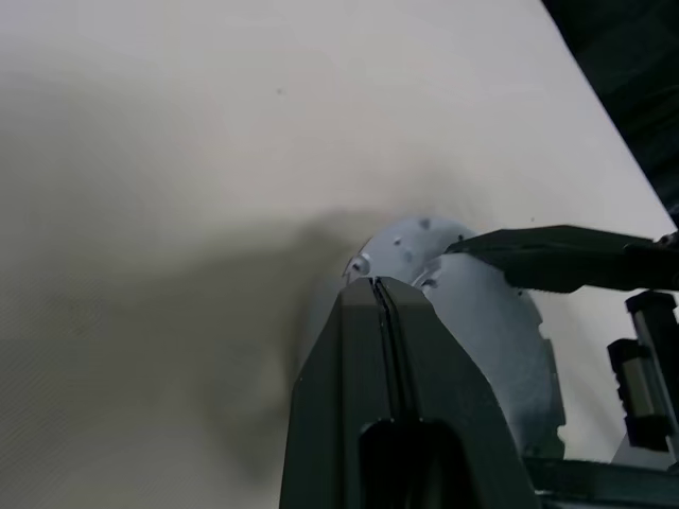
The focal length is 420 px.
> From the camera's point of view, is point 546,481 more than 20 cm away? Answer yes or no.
No
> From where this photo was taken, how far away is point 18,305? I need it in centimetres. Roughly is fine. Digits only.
10
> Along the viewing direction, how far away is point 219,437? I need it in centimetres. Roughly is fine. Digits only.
11
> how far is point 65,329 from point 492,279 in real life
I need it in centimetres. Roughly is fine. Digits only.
13
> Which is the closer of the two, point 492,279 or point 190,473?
point 190,473
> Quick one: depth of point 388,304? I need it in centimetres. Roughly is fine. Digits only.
8
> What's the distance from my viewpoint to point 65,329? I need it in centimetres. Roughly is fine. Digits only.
10
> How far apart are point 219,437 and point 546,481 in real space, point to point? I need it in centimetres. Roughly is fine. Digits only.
8
